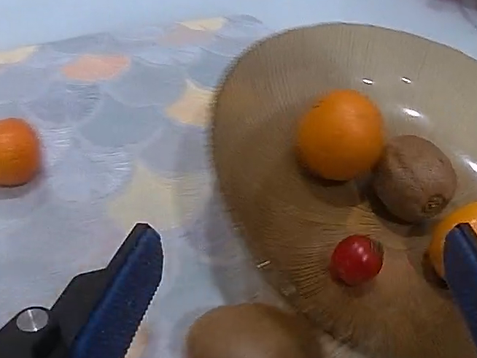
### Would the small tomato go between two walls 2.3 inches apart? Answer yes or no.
Yes

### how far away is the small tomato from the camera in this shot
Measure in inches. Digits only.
9.2

